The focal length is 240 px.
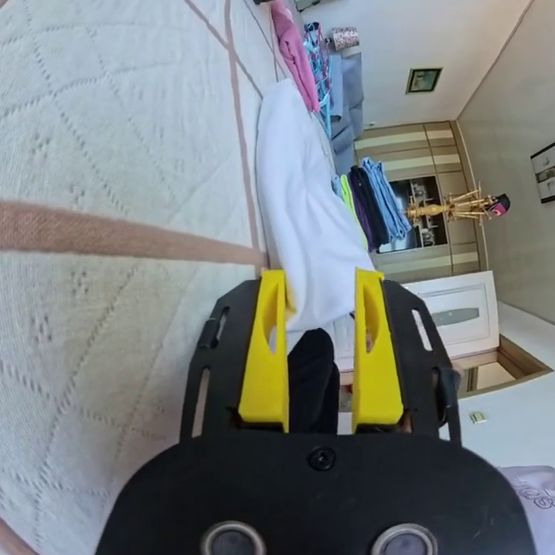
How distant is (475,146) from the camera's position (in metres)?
2.620

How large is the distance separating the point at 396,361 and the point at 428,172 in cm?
444.6

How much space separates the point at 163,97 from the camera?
8.8 cm

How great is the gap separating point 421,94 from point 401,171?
1.356 meters

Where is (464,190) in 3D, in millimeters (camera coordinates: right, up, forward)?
(3102, 1480, 3067)

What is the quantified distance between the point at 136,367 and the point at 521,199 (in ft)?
12.063

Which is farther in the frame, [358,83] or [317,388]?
[358,83]

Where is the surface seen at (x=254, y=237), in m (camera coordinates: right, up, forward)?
(-0.017, 0.029, 0.173)

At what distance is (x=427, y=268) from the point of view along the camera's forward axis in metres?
3.508

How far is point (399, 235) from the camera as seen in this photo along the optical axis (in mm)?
931

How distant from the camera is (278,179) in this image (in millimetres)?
183

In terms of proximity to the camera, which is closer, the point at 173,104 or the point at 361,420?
the point at 361,420

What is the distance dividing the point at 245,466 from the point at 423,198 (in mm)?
4412

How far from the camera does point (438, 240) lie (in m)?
3.444

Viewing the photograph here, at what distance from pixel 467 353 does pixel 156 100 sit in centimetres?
298.3

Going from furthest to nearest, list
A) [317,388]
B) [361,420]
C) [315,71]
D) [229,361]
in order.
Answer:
[315,71] > [317,388] > [229,361] > [361,420]

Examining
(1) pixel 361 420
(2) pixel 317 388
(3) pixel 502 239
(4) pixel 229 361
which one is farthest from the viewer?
(3) pixel 502 239

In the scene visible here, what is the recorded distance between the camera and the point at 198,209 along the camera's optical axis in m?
0.114

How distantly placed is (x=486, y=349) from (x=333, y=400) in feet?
8.654

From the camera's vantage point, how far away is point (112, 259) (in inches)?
2.68

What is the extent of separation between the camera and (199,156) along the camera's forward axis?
11.7 cm

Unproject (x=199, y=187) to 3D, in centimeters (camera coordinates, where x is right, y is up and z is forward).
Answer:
(-4.1, 4.6, 11.6)

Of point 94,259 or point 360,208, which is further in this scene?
point 360,208
